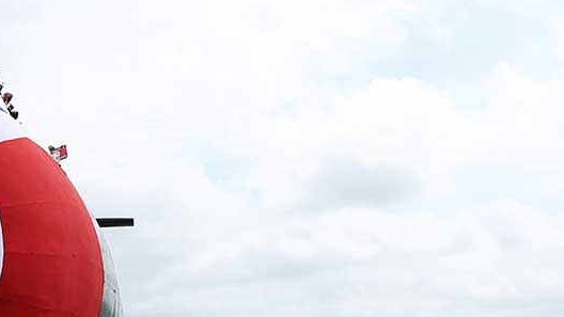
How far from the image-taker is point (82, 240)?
6.23 meters

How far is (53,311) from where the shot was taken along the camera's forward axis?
18.7 feet

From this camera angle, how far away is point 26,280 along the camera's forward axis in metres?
5.46

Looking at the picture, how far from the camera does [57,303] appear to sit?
573 cm

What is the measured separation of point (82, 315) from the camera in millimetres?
6107

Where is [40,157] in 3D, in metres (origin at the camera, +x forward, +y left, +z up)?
(6.11, 1.70, 0.00)

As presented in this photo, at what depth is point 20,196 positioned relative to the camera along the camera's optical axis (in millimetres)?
5619

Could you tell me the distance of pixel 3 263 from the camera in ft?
17.5

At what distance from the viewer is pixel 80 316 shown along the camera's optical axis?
6064mm

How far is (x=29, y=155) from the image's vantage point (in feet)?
19.6
